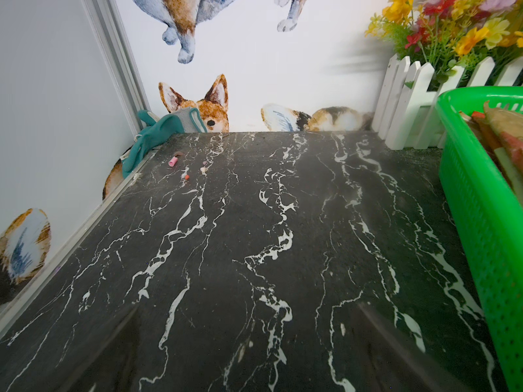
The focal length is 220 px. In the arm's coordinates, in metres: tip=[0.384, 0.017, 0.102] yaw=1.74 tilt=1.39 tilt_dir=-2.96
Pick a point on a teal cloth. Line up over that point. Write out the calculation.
Teal cloth: at (152, 134)
Where the gripper would land: (258, 385)
Gap right in the picture ≈ -0.202 m
Gap up in the picture ≈ 0.372 m
Picture right, in the arm's axes = (cos(yaw), sin(yaw)) = (cos(1.74), sin(1.74)) = (-0.168, 0.986)
Picture up, in the arm's axes = (-sin(yaw), cos(yaw)) = (-0.986, -0.168)
Move = gap right * picture right + gap up * picture up = -0.202 * (-0.168, 0.986) + 0.372 * (-0.986, -0.168) = (-0.333, -0.262) m
New position = tip + move = (0.384, 0.017) + (-0.333, -0.262) = (0.051, -0.245) m
Distance to move = sqrt((-0.333)^2 + (-0.262)^2) = 0.424 m
Lined up before moving (within 0.02 m)? 0.424 >= 0.02, so no
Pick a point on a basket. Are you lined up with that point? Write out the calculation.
Basket: at (502, 272)
Where the gripper would land: (258, 385)
Gap right in the picture ≈ 0.164 m
Gap up in the picture ≈ 0.039 m
Picture right, in the arm's axes = (cos(yaw), sin(yaw)) = (cos(1.74), sin(1.74)) = (-0.168, 0.986)
Picture up, in the arm's axes = (-sin(yaw), cos(yaw)) = (-0.986, -0.168)
Move = gap right * picture right + gap up * picture up = 0.164 * (-0.168, 0.986) + 0.039 * (-0.986, -0.168) = (-0.066, 0.155) m
New position = tip + move = (0.384, 0.017) + (-0.066, 0.155) = (0.318, 0.172) m
Distance to move = sqrt((-0.066)^2 + 0.155^2) = 0.168 m
Lined up (within 0.02 m)? 0.168 >= 0.02, so no
